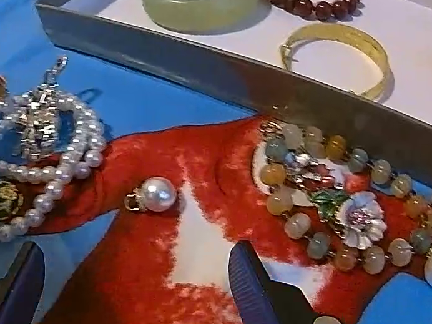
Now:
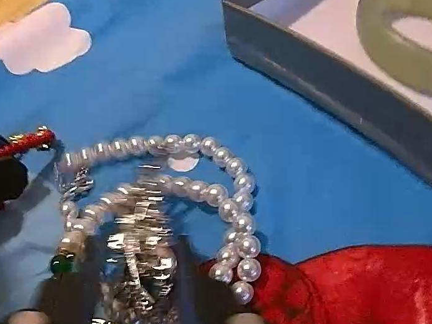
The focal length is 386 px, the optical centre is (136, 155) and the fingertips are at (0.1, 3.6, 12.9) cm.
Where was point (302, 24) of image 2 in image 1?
[107, 10]
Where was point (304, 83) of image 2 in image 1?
[103, 49]
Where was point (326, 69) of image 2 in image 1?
[114, 34]
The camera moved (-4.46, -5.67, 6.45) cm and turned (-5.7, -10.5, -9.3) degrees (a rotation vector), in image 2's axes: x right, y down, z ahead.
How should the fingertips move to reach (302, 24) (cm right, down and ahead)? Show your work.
In image 1: (107, 10)
Lens distortion: too large to triangulate
Depth ~ 18.5 cm
Right of the camera ~ 8.9 cm
Down from the camera ~ -7.0 cm
Offset = (right, down, depth) - fingertips = (8.9, -7.0, 18.5) - (0.1, 3.6, 12.9) = (8.8, -10.6, 5.6) cm
Would closing now pinch that exact spot? no
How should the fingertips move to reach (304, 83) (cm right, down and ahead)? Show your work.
In image 1: (103, 49)
Lens distortion: too large to triangulate
Depth ~ 15.0 cm
Right of the camera ~ 7.1 cm
Down from the camera ~ -3.0 cm
Offset = (right, down, depth) - fingertips = (7.1, -3.0, 15.0) - (0.1, 3.6, 12.9) = (7.0, -6.6, 2.1) cm
Would closing now pinch that exact spot? no
